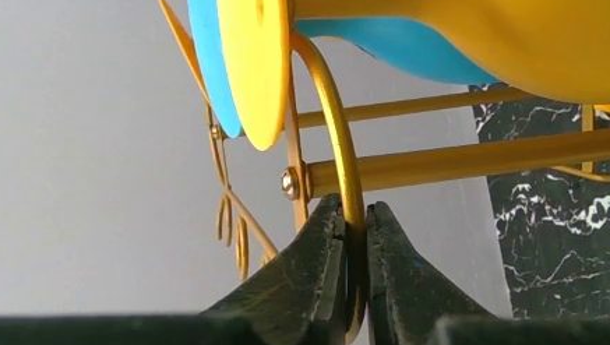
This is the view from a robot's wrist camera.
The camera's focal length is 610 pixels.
Q1. what is distance between the point at (341, 233) and the point at (152, 74)
Use inches.
A1. 23.0 inches

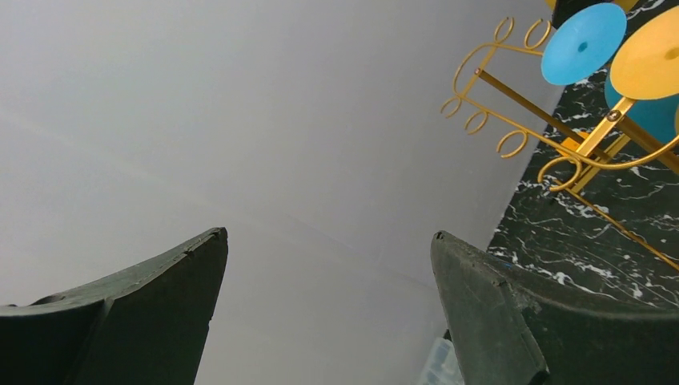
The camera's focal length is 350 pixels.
Q2. what is distance between the point at (354, 302) and the point at (176, 75)
Use inches.
A2. 20.5 inches

